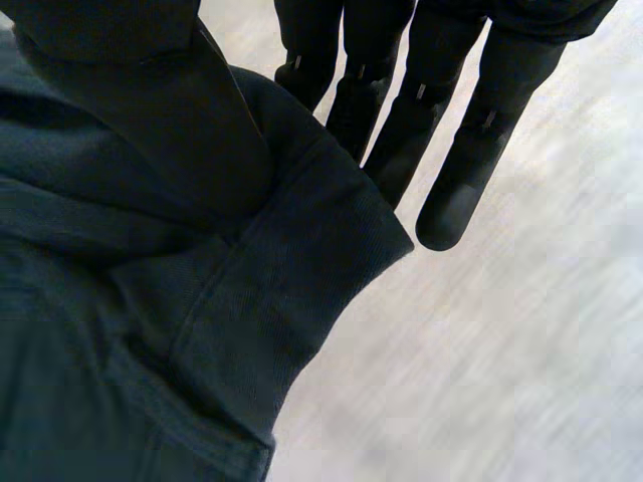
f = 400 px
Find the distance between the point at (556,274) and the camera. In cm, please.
39.2
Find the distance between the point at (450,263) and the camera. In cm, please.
41.9
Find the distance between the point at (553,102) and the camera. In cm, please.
41.5
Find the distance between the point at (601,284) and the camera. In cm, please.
38.0
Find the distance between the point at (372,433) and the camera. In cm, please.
41.4
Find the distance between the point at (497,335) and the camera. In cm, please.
39.7
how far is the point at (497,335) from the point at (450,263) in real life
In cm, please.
8.5
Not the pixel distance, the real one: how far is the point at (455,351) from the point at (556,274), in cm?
12.6
